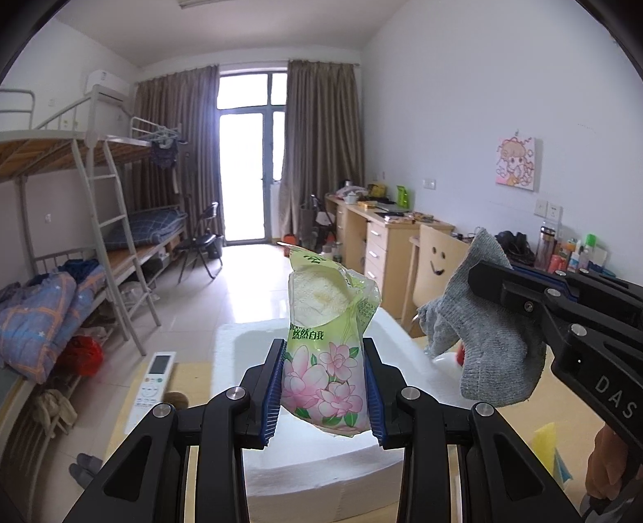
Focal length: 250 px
(1) Can you tell how far the spot at pixel (152, 210) is from the camera, in mm? Answer in JSON.
Solution: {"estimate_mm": 2830}
(2) Distance of the spot at pixel (479, 372) from the lens, in mm? Answer in JSON.
Solution: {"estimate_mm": 88}
(3) Estimate how far from the lens the spot at pixel (479, 385) is. Answer in mm. Answer in JSON.
Solution: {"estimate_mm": 86}
(4) What depth would a depth sensor at the camera report for the spot at pixel (266, 167), in mm? Answer in JSON.
Solution: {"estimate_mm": 3360}
(5) Tell me how far into the scene the spot at pixel (430, 243) sits, measured from the camera. Answer in mm. Answer in JSON.
Solution: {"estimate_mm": 1051}
